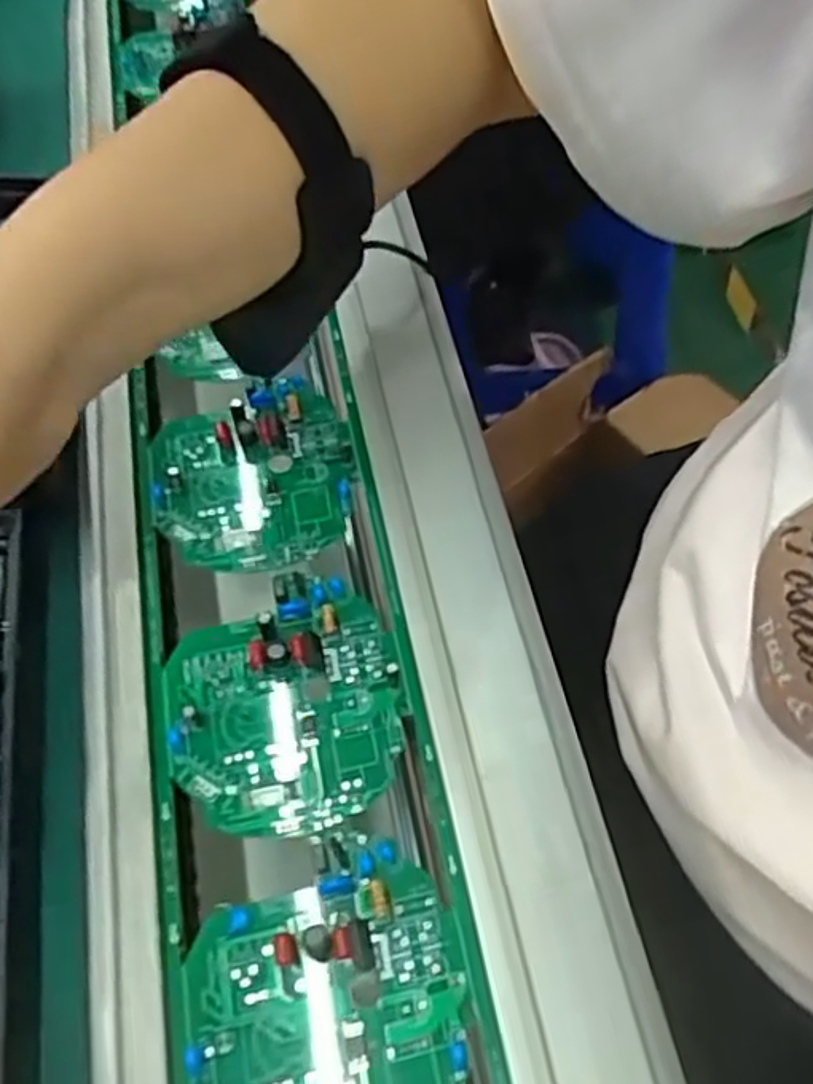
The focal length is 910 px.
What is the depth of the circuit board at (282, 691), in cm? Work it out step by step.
Edge pixels: (282, 577), (282, 838)
True size ≈ 9.4 cm
Size in pixels = 838 − 577 = 261 px
Depth = focal length × true size / size in pixels = 910 × 9.4 / 261 = 32.8 cm
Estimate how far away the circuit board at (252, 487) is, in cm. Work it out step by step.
Edge pixels: (148, 474), (356, 475)
True size ≈ 8.7 cm
Size in pixels = √((356 − 148)² + (475 − 474)²) = 208 px
Depth = focal length × true size / size in pixels = 910 × 8.7 / 208 = 38.1 cm
